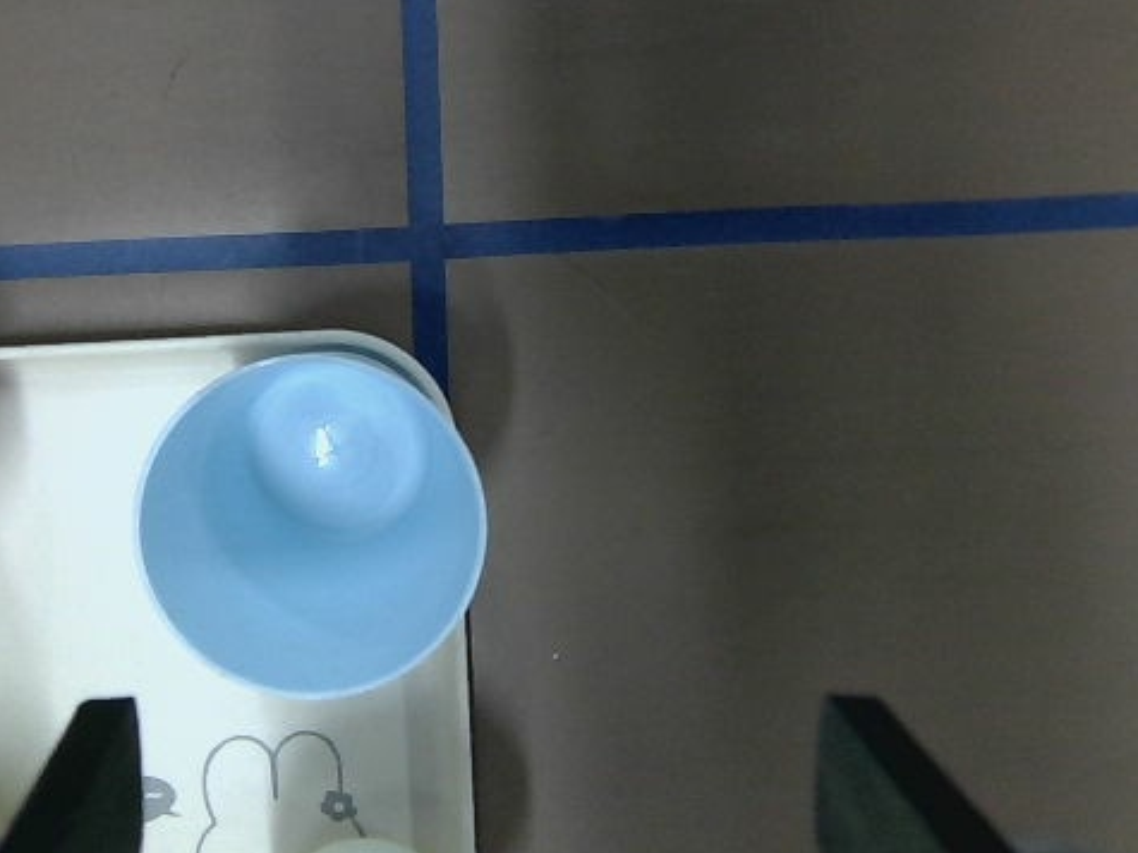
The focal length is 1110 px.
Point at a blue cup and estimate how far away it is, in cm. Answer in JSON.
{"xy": [310, 501], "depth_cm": 32.1}
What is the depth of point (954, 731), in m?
0.332
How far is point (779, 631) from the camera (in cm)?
32.8
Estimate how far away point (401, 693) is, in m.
0.330
